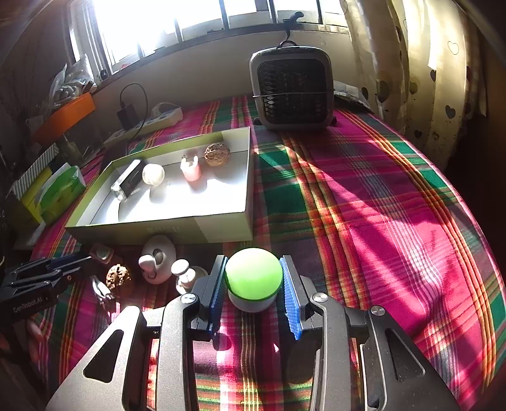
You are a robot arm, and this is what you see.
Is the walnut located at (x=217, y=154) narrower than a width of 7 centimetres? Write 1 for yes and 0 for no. 1
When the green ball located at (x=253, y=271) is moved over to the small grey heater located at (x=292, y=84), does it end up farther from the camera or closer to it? farther
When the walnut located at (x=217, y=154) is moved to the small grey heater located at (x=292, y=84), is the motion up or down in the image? up
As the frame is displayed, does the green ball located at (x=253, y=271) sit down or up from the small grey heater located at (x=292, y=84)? down
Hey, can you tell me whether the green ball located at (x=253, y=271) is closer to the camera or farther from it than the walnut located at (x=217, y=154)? closer
